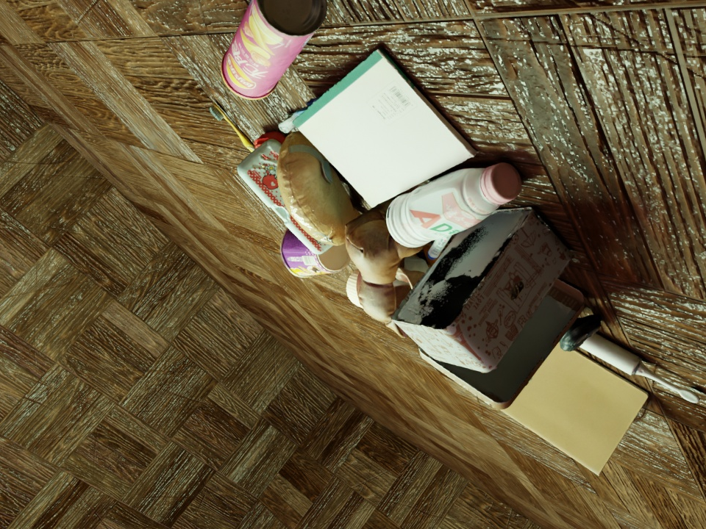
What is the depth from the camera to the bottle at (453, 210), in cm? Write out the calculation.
Edges: (388, 232), (519, 175)
Actual span across the view ~ 16.1 cm
Apparent span = sqrt((519 - 388)**2 + (232 - 175)**2) = 143 px
Focal length ~ 670 px
Depth = focal length * actual span / apparent span = 670 * 16.1 / 143 = 75.4 cm
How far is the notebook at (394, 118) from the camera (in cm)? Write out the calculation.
Edges: (334, 85), (424, 182)
Actual span across the view ~ 15.1 cm
Apparent span = sqrt((424 - 334)**2 + (182 - 85)**2) = 132 px
Depth = focal length * actual span / apparent span = 670 * 15.1 / 132 = 76.6 cm
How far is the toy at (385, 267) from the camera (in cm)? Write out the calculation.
Edges: (390, 200), (373, 318)
Actual span across the view ~ 17.3 cm
Apparent span = sqrt((390 - 373)**2 + (318 - 200)**2) = 119 px
Depth = focal length * actual span / apparent span = 670 * 17.3 / 119 = 97.4 cm
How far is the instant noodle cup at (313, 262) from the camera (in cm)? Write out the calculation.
Edges: (281, 244), (348, 264)
Actual span across the view ~ 12.9 cm
Apparent span = sqrt((348 - 281)**2 + (264 - 244)**2) = 70 px
Depth = focal length * actual span / apparent span = 670 * 12.9 / 70 = 123.5 cm
